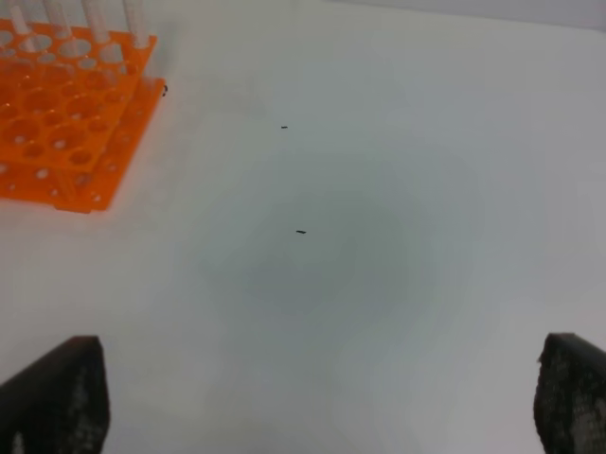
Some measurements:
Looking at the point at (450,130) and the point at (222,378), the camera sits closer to the point at (222,378).
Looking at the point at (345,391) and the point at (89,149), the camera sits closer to the point at (345,391).
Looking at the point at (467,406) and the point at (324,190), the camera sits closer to the point at (467,406).
